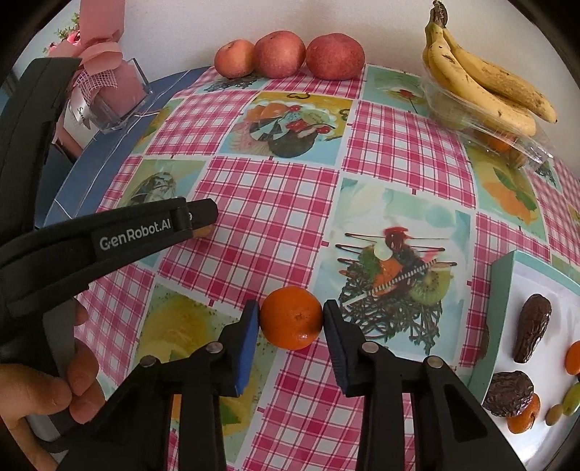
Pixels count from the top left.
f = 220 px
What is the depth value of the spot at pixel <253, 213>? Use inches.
About 6.7 in from the camera.

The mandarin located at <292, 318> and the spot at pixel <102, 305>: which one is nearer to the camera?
The mandarin located at <292, 318> is in front.

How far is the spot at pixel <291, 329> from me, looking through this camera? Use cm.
The spot at pixel <291, 329> sits about 10.9 cm away.

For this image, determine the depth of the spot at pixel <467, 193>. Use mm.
143 mm from the camera.

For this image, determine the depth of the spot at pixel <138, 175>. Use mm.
It's 218 mm away.

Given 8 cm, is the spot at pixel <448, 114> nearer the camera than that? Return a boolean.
false

